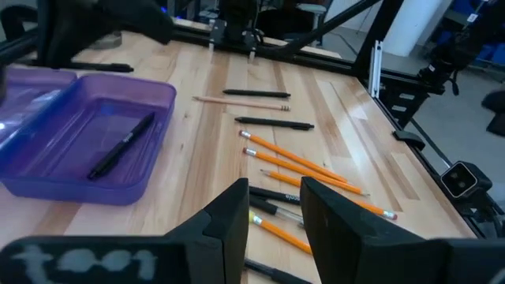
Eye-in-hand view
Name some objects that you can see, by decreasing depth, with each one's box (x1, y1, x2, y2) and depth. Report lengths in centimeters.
- black pen: [235, 117, 314, 131], 45.1 cm
- orange pencil: [239, 130, 347, 182], 39.7 cm
- black square camera: [441, 161, 492, 200], 37.7 cm
- orange pencil: [243, 148, 363, 195], 37.1 cm
- purple plastic bin: [0, 67, 77, 145], 37.1 cm
- black pen: [249, 185, 301, 205], 31.3 cm
- black pen: [249, 194, 304, 228], 30.0 cm
- black pen: [88, 112, 155, 180], 29.6 cm
- purple plastic bin: [0, 74, 176, 205], 28.9 cm
- orange pencil: [249, 211, 312, 255], 28.1 cm

